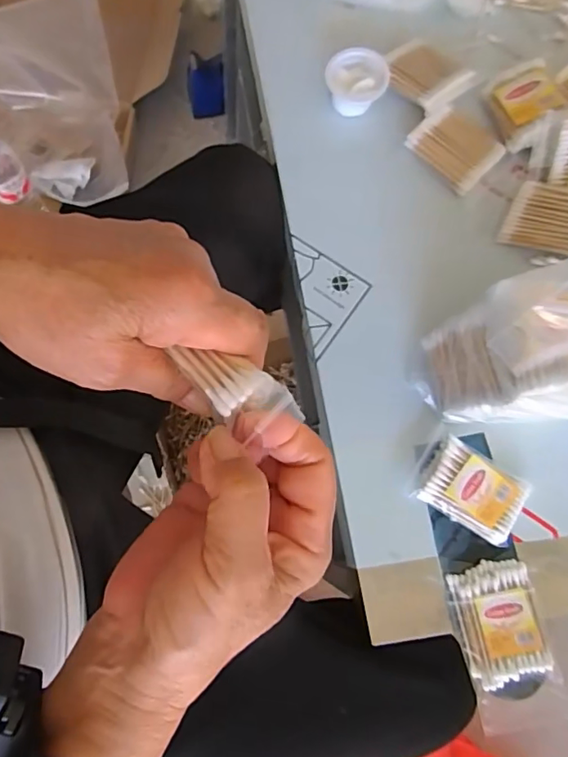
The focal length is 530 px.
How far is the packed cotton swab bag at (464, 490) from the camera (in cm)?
41.7
